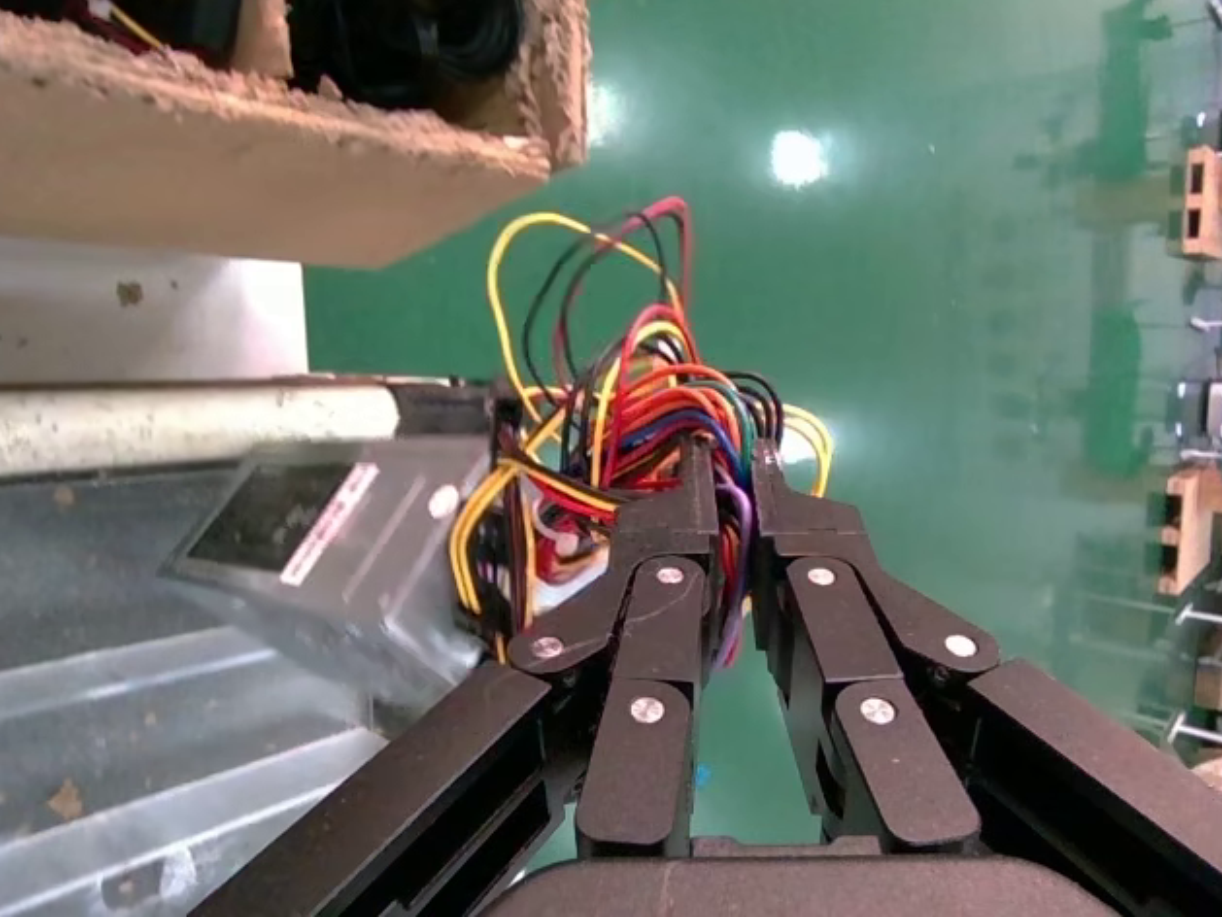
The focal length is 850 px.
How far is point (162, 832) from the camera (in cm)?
39.4
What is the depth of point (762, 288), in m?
2.141
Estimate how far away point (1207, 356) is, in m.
5.312
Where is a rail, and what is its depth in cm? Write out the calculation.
Position in the image: (98, 432)
Endpoints: (120, 387), (122, 467)
Size in pixels = sqrt((122 - 120)**2 + (467 - 387)**2) = 80 px
Real size ~ 3.0 cm
Depth = focal length * real size / size in pixels = 850 * 3.0 / 80 = 31.9 cm
